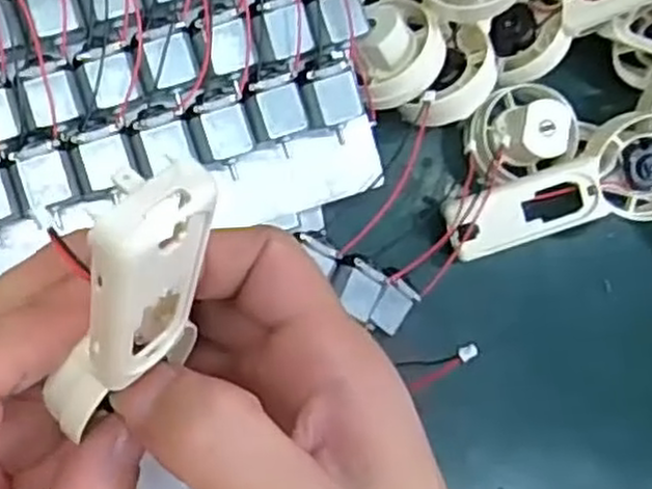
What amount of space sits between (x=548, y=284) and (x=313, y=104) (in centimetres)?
13.7

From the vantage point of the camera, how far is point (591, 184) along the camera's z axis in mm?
313

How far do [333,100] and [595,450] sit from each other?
7.31 inches

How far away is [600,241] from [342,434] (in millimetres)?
203

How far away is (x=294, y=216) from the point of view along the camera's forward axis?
275mm

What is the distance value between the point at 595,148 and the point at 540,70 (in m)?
0.036

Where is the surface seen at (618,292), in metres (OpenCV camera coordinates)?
(0.114, 0.019, 0.348)

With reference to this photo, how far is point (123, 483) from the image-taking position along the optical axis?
0.563 ft

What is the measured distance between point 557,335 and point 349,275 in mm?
106

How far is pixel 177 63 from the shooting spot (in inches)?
9.60

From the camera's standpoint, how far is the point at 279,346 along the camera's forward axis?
7.42 inches

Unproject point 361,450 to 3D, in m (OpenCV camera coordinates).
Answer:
(0.006, 0.044, 0.172)

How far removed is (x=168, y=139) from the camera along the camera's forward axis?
0.792 ft

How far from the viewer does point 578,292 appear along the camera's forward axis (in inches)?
13.53

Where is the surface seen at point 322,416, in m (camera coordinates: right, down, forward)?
(-0.002, 0.039, 0.178)

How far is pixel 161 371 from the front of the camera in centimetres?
17.1

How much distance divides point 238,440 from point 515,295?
20.6 centimetres

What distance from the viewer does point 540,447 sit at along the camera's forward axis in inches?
13.25
